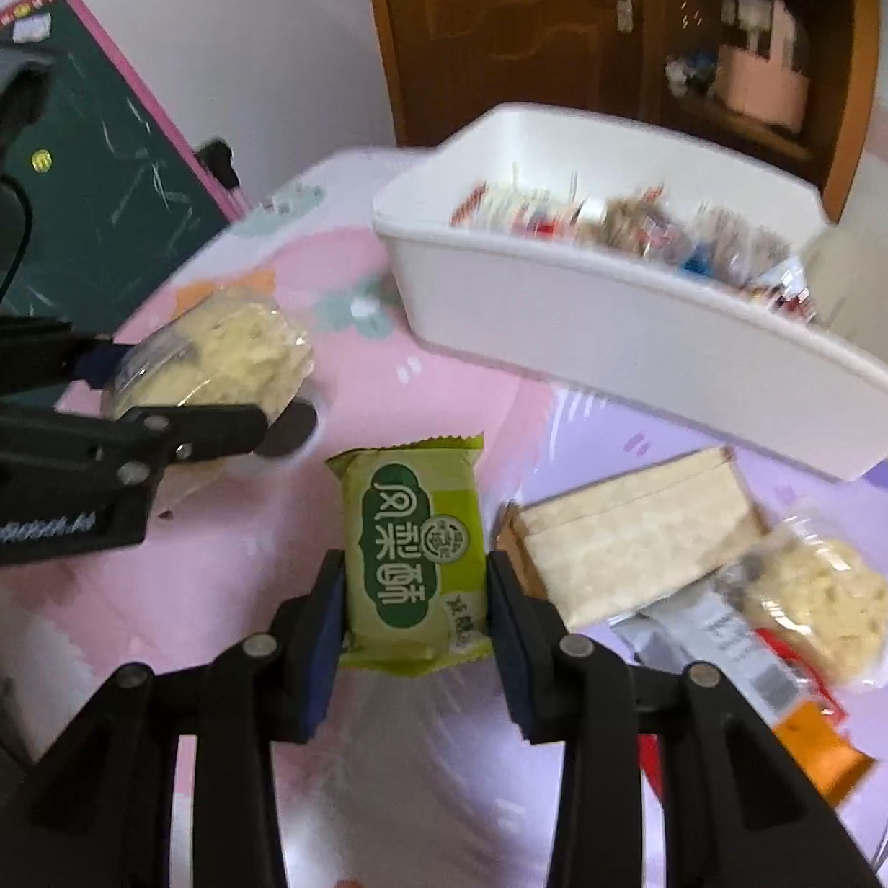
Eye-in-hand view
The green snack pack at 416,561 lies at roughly 10 centimeters from the camera.
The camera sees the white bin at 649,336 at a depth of 17 centimeters.
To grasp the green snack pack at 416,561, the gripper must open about 3 centimeters.
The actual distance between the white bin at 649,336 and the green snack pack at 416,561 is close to 14 centimeters.
